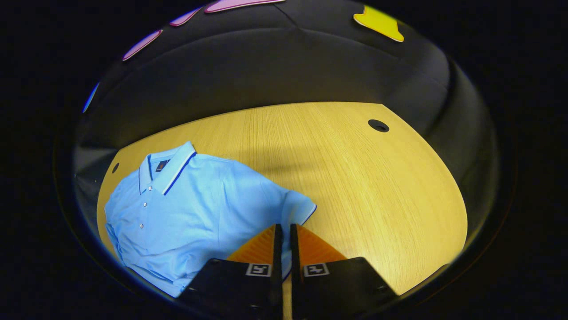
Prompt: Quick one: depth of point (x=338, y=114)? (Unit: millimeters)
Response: roughly 307 millimeters

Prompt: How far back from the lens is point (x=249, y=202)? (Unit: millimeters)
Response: roughly 171 millimeters

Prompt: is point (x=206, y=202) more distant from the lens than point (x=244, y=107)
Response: no

